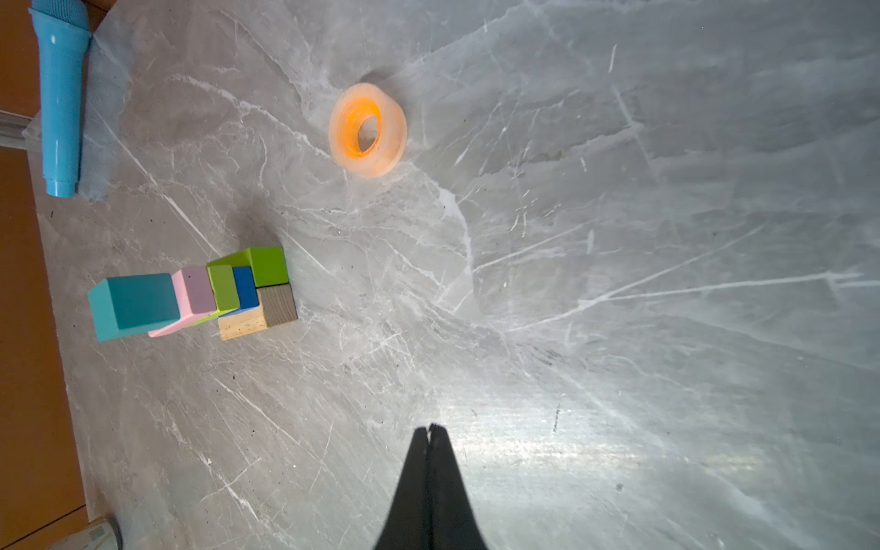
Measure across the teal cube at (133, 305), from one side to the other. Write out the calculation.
True size ≈ 3.2 cm
Edges: (127, 276), (140, 333)
Size in the image = √((140 − 127)² + (333 − 276)²) = 58 px
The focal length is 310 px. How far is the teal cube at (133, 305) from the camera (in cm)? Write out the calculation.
Distance = focal length × true size / size in the image = 310 × 3.2 / 58 = 17.1 cm
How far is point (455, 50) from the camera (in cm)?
18.5
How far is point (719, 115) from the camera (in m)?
0.135
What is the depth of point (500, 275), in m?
0.181
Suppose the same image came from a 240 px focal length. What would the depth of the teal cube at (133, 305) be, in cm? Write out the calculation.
Distance = focal length × true size / size in the image = 240 × 3.2 / 58 = 13.2 cm
